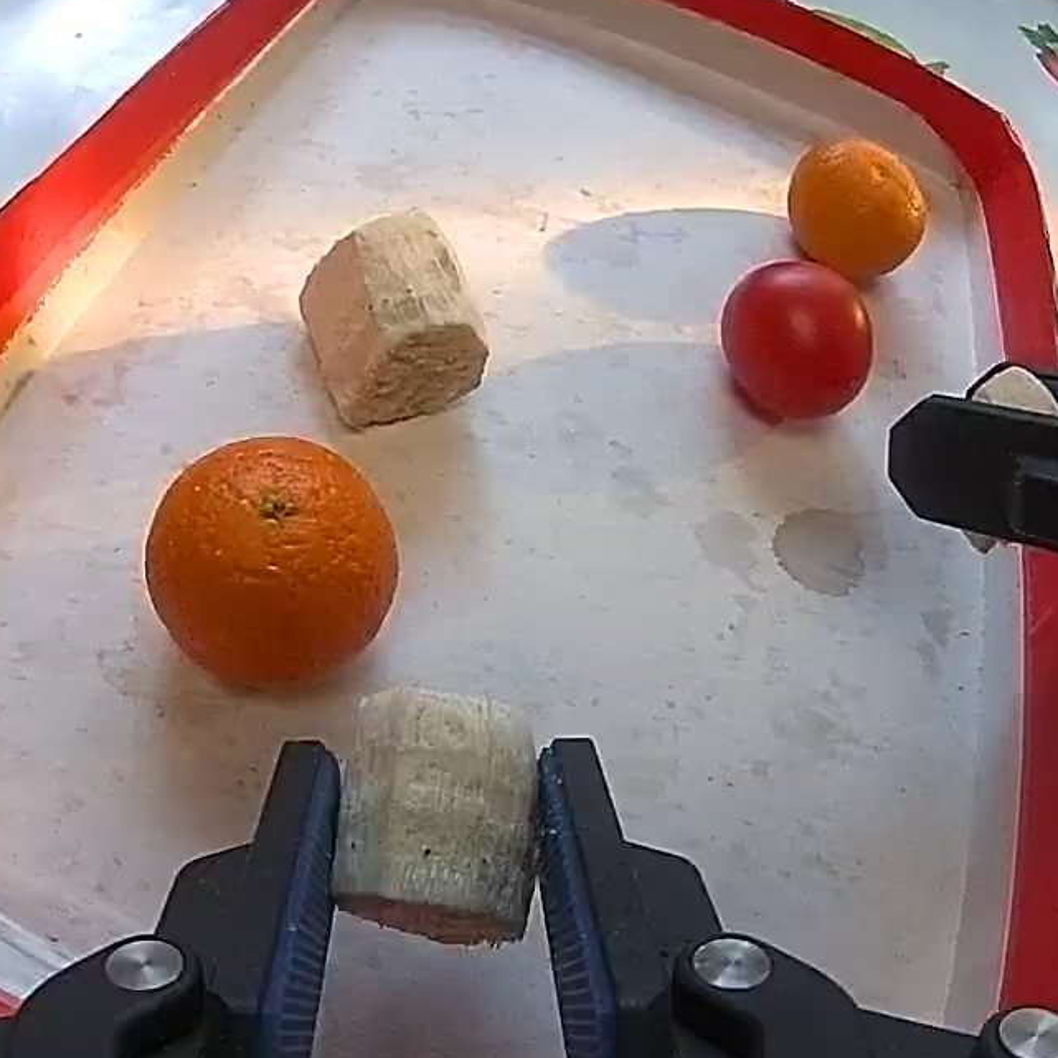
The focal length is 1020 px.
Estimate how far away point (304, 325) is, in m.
0.188
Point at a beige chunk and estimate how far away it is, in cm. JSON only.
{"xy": [398, 319], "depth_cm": 16.7}
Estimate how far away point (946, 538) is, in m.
0.198
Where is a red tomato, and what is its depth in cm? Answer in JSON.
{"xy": [794, 339], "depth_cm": 18.7}
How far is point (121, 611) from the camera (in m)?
0.157
